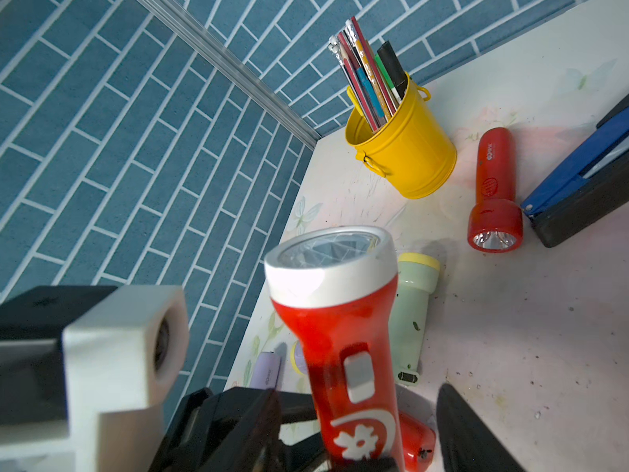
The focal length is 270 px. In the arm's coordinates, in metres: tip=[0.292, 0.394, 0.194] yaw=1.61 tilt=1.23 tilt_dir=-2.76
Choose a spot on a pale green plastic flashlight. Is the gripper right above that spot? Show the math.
Pale green plastic flashlight: at (419, 266)
Where the gripper would land: (352, 396)
Error right in the picture ~ -0.037 m, ignoring height (the point only appears right of the landing spot because of the viewpoint)
Error up in the picture ~ 0.129 m
Picture right, in the arm's axes = (cos(yaw), sin(yaw)) = (cos(1.61), sin(1.61)) = (-0.039, 0.999)
Picture up, in the arm's axes = (-sin(yaw), cos(yaw)) = (-0.999, -0.039)
Move = error right * picture right + error up * picture up = -0.037 * (-0.039, 0.999) + 0.129 * (-0.999, -0.039) = (-0.127, -0.042) m
Target = tip + move = (0.292, 0.394) + (-0.127, -0.042) = (0.165, 0.352) m
Distance to move = sqrt((-0.127)**2 + (-0.042)**2) = 0.134 m
Lined up (within 0.02 m)? 0.134 >= 0.02, so no
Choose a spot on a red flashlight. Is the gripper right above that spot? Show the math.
Red flashlight: at (495, 222)
Where the gripper would land: (352, 396)
Error right in the picture ~ 0.041 m
Error up in the picture ~ 0.138 m
Picture right, in the arm's axes = (cos(yaw), sin(yaw)) = (cos(1.61), sin(1.61)) = (-0.039, 0.999)
Picture up, in the arm's axes = (-sin(yaw), cos(yaw)) = (-0.999, -0.039)
Move = error right * picture right + error up * picture up = 0.041 * (-0.039, 0.999) + 0.138 * (-0.999, -0.039) = (-0.139, 0.036) m
Target = tip + move = (0.292, 0.394) + (-0.139, 0.036) = (0.153, 0.430) m
Distance to move = sqrt((-0.139)**2 + 0.036**2) = 0.144 m
Lined up (within 0.02 m)? 0.144 >= 0.02, so no
